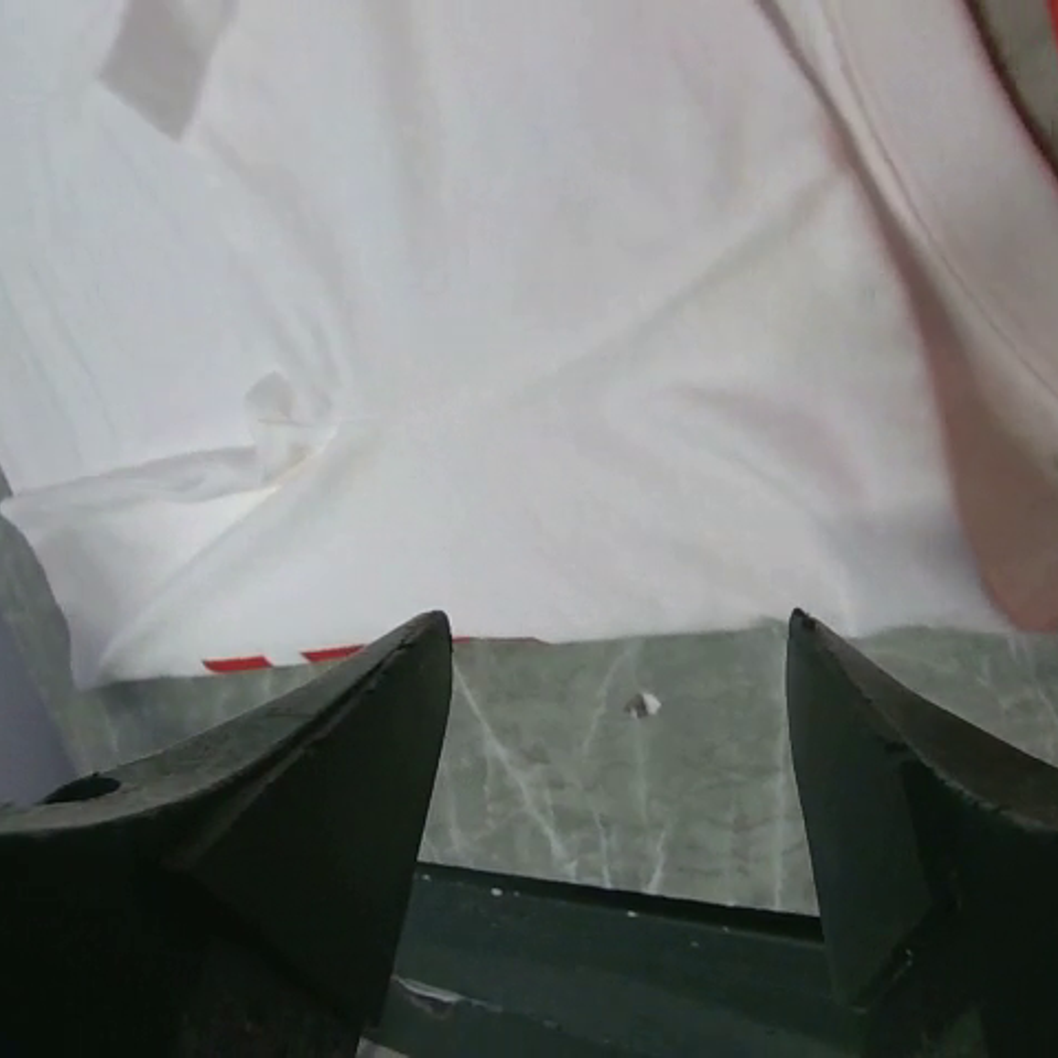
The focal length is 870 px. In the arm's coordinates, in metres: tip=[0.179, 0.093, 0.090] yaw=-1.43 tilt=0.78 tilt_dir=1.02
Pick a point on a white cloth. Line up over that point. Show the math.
White cloth: pixel (536, 320)
Spot straight below the gripper: (828, 495)
Gap right in the picture ≈ -0.090 m
Gap up in the picture ≈ 0.032 m
Picture right, in the arm's axes = (cos(yaw), sin(yaw)) = (cos(-1.43), sin(-1.43)) = (0.140, -0.990)
Picture up, in the arm's axes = (-sin(yaw), cos(yaw)) = (0.990, 0.140)
Move = gap right × picture right + gap up × picture up = -0.090 × (0.140, -0.990) + 0.032 × (0.990, 0.140) = (0.019, 0.094) m
Goal = tip + move = (0.179, 0.093) + (0.019, 0.094) = (0.198, 0.187) m
Length of the move = √(0.019² + 0.094²) = 0.096 m
Lined up before moving (within 0.02 m)? 0.096 ≥ 0.02, so no
